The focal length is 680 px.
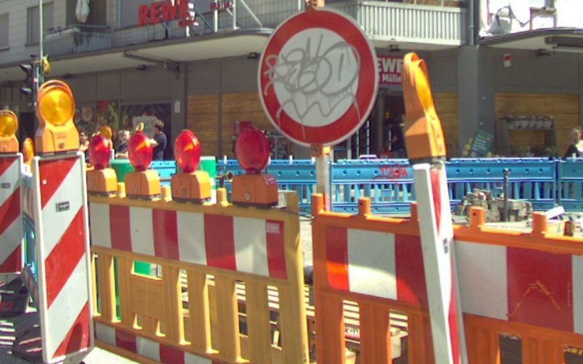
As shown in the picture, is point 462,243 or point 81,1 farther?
point 81,1

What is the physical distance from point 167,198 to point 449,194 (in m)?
5.38

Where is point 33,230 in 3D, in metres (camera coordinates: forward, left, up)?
(11.28, 4.40, -0.84)

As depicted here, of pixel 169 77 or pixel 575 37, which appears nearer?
pixel 575 37

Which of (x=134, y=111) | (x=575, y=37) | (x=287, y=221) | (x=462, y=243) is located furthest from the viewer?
(x=134, y=111)

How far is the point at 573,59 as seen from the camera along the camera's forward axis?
702 inches

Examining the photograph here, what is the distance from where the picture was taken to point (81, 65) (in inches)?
720

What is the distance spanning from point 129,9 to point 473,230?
11201mm

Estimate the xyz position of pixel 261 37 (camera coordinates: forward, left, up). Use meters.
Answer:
(14.28, 0.65, 2.93)

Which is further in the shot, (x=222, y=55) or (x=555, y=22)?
(x=555, y=22)

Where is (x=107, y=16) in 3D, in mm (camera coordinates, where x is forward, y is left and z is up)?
(19139, 5381, 4705)

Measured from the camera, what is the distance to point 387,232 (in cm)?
1215

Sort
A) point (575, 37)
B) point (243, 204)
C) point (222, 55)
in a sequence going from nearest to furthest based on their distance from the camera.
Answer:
point (243, 204)
point (575, 37)
point (222, 55)

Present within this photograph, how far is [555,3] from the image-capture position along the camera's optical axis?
697 inches

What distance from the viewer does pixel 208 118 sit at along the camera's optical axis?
689 inches

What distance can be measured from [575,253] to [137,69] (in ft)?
39.9

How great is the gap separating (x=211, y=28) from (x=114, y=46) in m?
3.82

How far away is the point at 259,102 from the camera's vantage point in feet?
54.2

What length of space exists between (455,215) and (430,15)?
5.06 m

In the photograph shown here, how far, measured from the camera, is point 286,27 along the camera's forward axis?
606 inches

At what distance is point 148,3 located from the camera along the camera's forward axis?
59.9 feet

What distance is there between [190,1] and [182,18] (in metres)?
0.42

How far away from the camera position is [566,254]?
34.5ft
